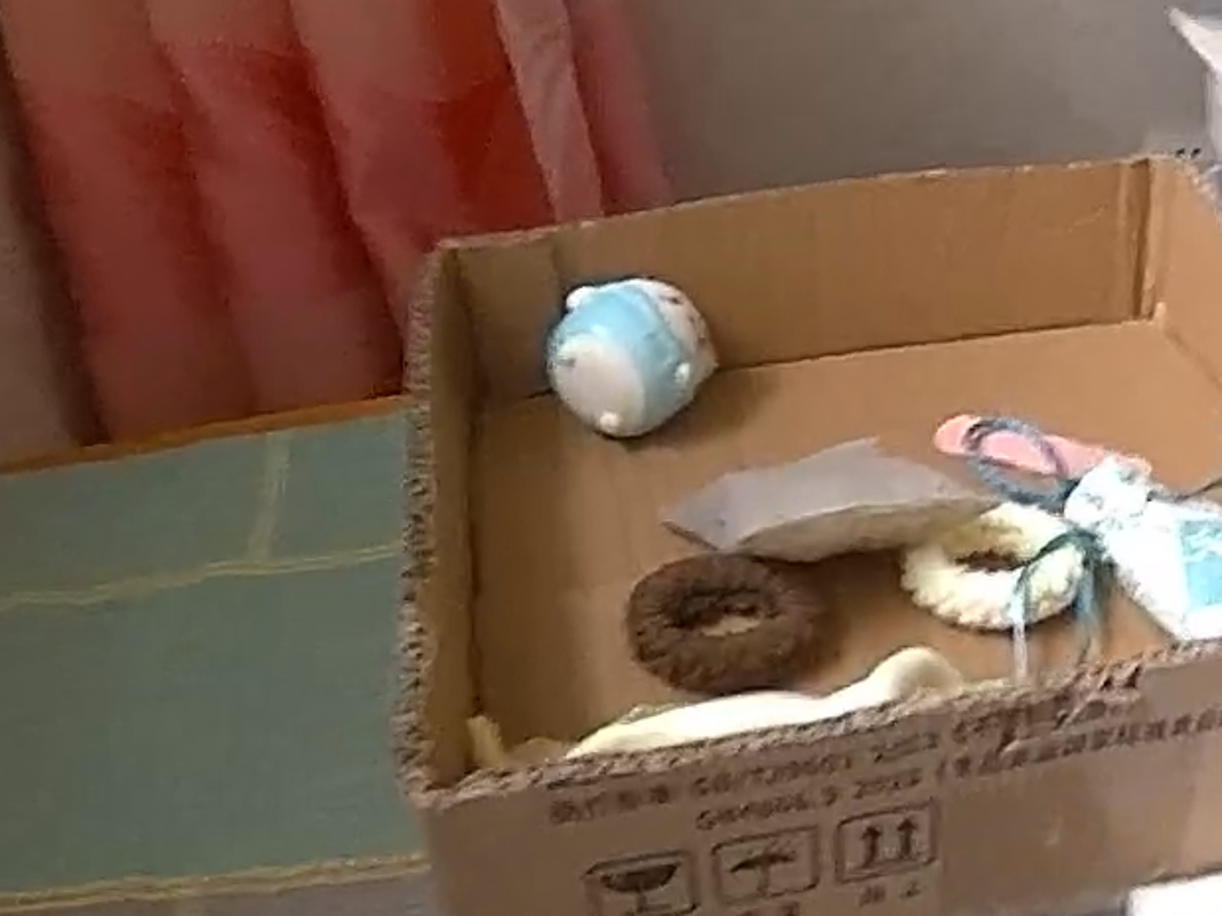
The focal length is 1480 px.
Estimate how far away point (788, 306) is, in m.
0.475
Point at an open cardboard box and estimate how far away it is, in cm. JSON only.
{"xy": [1007, 830], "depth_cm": 28.6}
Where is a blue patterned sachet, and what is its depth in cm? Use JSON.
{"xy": [1205, 563], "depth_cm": 34.3}
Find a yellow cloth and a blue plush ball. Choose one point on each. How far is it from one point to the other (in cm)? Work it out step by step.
Yellow cloth: pixel (731, 721), depth ≈ 28.9 cm
Blue plush ball: pixel (626, 356), depth ≈ 43.1 cm
Gap across the image ≈ 10.4 cm
Depth gap = 43.1 - 28.9 = 14.2 cm
Distance = √(gap across the image² + depth gap²) = √(10.4² + 14.2²) = 17.6 cm
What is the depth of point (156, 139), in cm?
66.8
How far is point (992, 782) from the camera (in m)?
0.276
